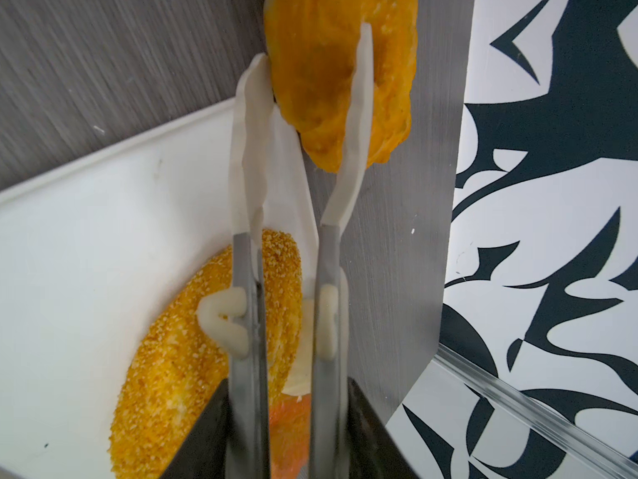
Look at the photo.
**Which direction should the gripper move sideways to give the orange-brown loaf located at (316, 11) a wide berth?**
left

**If the gripper were moved 100 millimetres forward, would its fingertips stop short of the orange-brown loaf located at (316, 11)?**
no

**If the robot picked up the orange-brown loaf located at (316, 11) and carried it over to the white tray located at (44, 275), would it move up or down in the image?**
down

